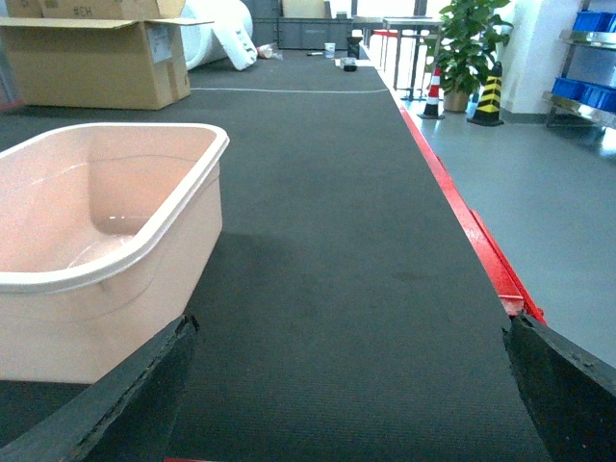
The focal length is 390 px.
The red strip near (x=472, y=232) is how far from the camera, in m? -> 0.581
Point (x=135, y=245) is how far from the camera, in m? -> 0.261
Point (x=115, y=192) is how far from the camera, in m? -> 0.536
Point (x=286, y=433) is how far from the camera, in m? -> 0.314
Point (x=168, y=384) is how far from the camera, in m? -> 0.088
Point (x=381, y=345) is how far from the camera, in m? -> 0.385
